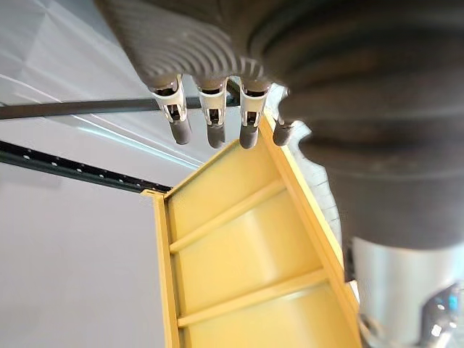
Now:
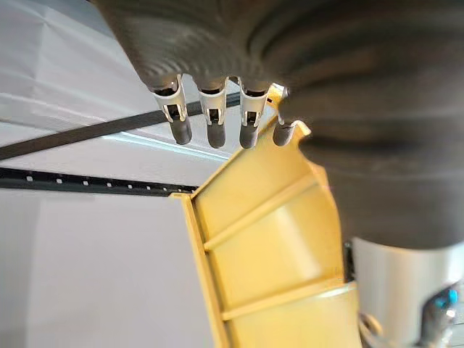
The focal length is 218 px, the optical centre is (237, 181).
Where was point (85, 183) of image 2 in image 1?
[54, 164]
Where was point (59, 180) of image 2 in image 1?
[26, 156]
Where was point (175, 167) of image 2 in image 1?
[155, 171]
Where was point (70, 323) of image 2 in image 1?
[10, 318]
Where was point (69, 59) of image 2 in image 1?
[65, 50]
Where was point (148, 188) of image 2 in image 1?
[120, 180]
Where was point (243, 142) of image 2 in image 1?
on the gripper
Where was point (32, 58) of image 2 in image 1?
[26, 43]
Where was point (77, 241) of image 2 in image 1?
[33, 231]
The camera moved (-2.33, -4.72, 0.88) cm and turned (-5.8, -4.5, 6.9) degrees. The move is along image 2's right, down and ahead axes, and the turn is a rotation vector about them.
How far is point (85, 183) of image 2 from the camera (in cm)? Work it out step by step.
In image 1: (54, 164)
Lens distortion: small
With the camera's turn undone = (54, 164) rotated by (5.8, 4.5, -6.9) degrees = (78, 163)
Parallax in y = 163 - 183 = -20 px
Pixels from centre = 163 - 181 = -18 px
Depth = (focal length · move down - pixels from centre · move ahead) / parallax = (218 · (-4.72) - (-18) · 0.88) / (-20) = (-1028.96 - (-15.84)) / (-20) = -1013.12 / (-20) = 50.7 cm
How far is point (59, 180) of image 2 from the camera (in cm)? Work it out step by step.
In image 1: (26, 156)
Lens distortion: small
With the camera's turn undone = (26, 156) rotated by (5.8, 4.5, -6.9) degrees = (52, 159)
Parallax in y = 159 - 180 = -21 px
Pixels from centre = 159 - 181 = -22 px
Depth = (focal length · move down - pixels from centre · move ahead) / parallax = (218 · (-4.72) - (-22) · 0.88) / (-21) = (-1028.96 - (-19.36)) / (-21) = -1009.6 / (-21) = 48.1 cm
